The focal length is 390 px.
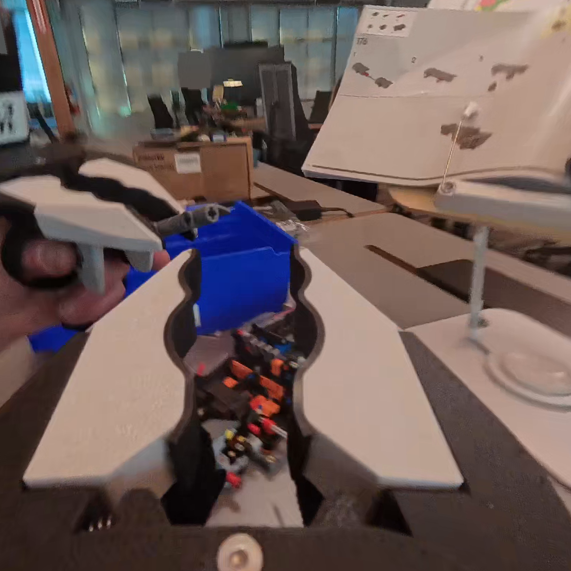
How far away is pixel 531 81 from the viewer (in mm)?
353

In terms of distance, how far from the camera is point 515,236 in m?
3.04

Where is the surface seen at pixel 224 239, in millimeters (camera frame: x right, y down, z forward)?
(-104, -70, 615)

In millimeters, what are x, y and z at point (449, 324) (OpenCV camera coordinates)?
(185, 47, 482)

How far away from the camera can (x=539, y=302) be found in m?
0.54

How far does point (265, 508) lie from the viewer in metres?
0.27

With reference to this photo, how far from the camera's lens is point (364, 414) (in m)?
0.07

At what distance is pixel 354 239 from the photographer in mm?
754

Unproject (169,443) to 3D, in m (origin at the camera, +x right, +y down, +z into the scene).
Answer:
(-0.021, 0.028, 0.067)

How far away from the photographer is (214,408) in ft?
0.96

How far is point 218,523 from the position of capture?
0.844 feet

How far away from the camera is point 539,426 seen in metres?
0.34
